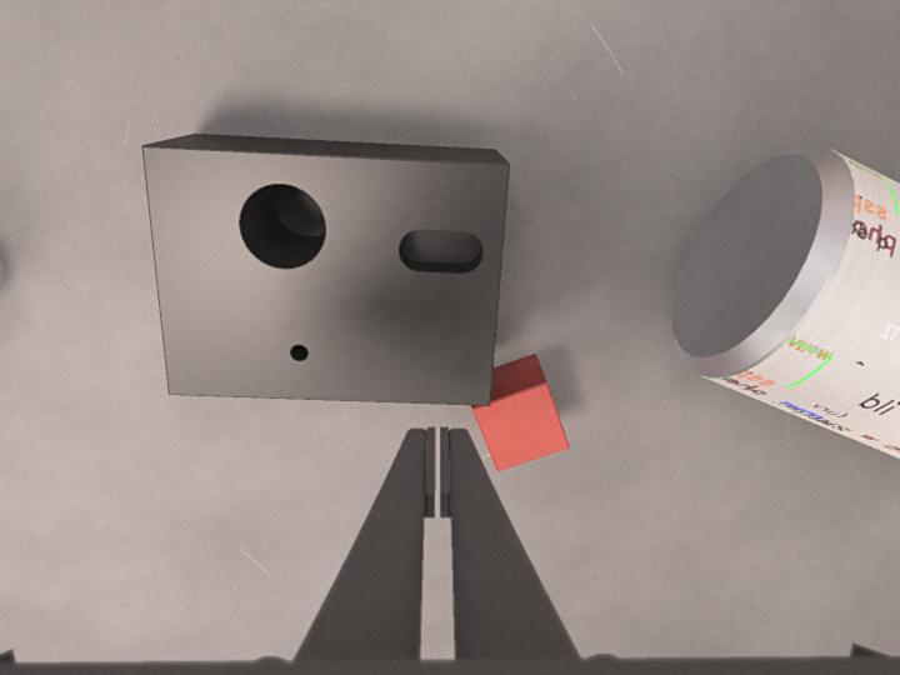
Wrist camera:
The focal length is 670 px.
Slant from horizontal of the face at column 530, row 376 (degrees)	90
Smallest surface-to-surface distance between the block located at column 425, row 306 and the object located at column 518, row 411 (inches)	0.2
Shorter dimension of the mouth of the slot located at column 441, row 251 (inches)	0.4
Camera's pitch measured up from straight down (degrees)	21
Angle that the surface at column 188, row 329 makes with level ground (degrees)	0
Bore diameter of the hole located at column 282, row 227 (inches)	0.9
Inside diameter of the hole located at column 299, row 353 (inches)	0.2
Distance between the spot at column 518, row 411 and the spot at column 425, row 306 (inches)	2.0
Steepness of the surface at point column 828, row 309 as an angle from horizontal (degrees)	1
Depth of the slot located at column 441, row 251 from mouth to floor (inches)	0.4
